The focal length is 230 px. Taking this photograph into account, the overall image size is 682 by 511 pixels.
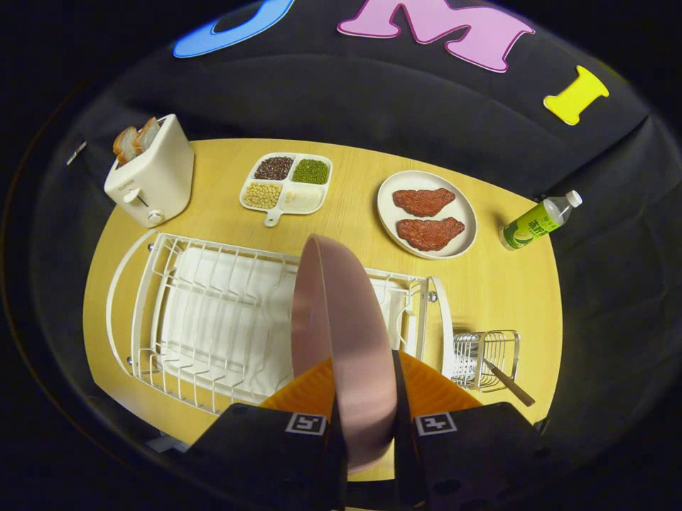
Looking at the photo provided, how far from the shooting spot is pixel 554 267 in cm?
40.0

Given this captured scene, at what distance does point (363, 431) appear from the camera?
64 mm

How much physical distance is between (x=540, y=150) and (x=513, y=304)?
0.529 meters

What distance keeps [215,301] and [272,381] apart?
0.150 m

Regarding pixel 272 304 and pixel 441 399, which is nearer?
pixel 441 399

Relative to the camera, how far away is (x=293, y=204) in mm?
378

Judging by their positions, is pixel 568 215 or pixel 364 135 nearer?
pixel 568 215

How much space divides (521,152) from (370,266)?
1.919 feet

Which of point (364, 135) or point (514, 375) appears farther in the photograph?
point (364, 135)

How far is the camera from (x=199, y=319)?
28.5cm

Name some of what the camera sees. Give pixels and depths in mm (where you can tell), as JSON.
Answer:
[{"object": "rack", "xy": [213, 333], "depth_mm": 280}, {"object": "plate", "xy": [342, 319]}]

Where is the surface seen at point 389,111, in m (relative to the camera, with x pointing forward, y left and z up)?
(0.419, -0.093, 0.375)

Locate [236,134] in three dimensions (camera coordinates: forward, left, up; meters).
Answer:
(0.485, 0.286, 0.359)

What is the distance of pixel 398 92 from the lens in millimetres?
364

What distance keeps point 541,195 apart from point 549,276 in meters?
0.462

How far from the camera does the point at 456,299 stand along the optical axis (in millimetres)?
346

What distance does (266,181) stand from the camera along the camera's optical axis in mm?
391

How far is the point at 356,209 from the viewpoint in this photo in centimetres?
40.0
